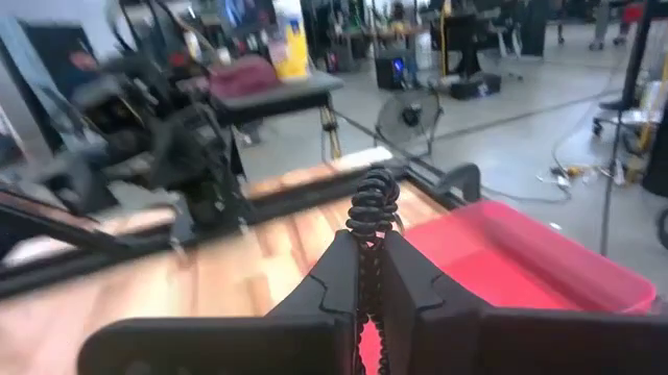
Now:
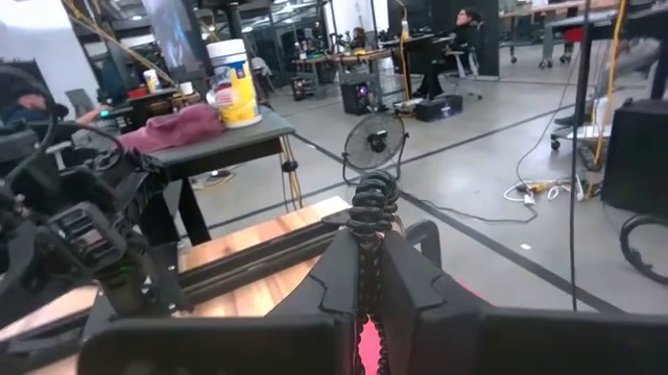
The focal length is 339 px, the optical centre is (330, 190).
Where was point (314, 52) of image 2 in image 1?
[350, 26]
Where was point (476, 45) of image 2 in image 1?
[522, 22]
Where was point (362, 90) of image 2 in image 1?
[397, 64]
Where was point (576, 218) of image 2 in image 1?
[612, 202]
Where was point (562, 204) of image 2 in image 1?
[598, 188]
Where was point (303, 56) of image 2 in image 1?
[338, 29]
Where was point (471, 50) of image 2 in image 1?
[515, 28]
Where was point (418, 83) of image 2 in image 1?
[455, 61]
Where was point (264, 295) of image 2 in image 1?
[320, 220]
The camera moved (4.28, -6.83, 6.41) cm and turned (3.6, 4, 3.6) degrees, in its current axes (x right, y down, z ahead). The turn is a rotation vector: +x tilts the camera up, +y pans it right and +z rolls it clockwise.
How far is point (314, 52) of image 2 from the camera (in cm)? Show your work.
Match in image 1: (350, 26)
Lens distortion: small
Without the rotation = (350, 26) rotated by (-3.6, -4, -3.6) degrees = (317, 51)
Disparity in x = 317 - 314 = 3 px, too small to triangulate
Estimated depth ~ 533.0 cm
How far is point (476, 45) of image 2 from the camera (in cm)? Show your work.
Match in image 1: (522, 22)
Lens distortion: small
Without the rotation = (522, 22) rotated by (-3.6, -4, -3.6) degrees = (478, 43)
Disparity in x = 478 - 476 = 2 px, too small to triangulate
Estimated depth ~ 492.6 cm
